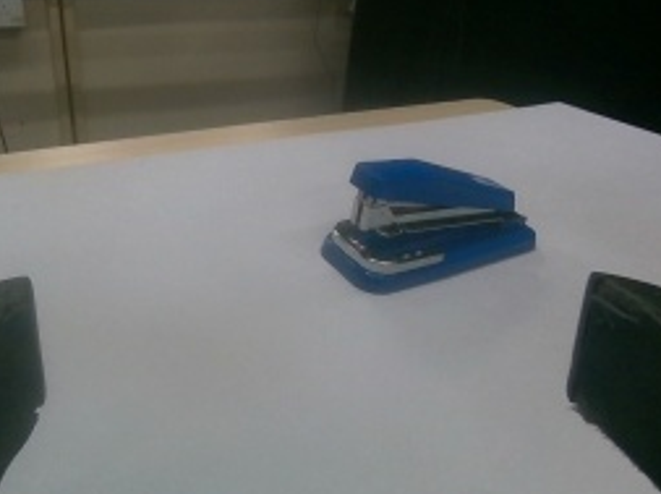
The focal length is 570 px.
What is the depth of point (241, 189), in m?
0.407
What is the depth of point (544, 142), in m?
0.526
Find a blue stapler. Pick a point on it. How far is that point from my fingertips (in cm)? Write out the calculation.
Where the fingertips would meet: at (297, 299), depth ≈ 11.4 cm
Blue stapler: at (435, 226), depth ≈ 32.1 cm
Forward = object depth − fingertip depth = 32.1 − 11.4 = 20.7 cm
Right of the fingertips ≈ 9.6 cm
Down from the fingertips ≈ -2.8 cm
Straight-line distance = √(forward² + right² + down²) = √(20.7² + 9.6² + (-2.8)²) = 23.0 cm
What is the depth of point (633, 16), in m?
0.827
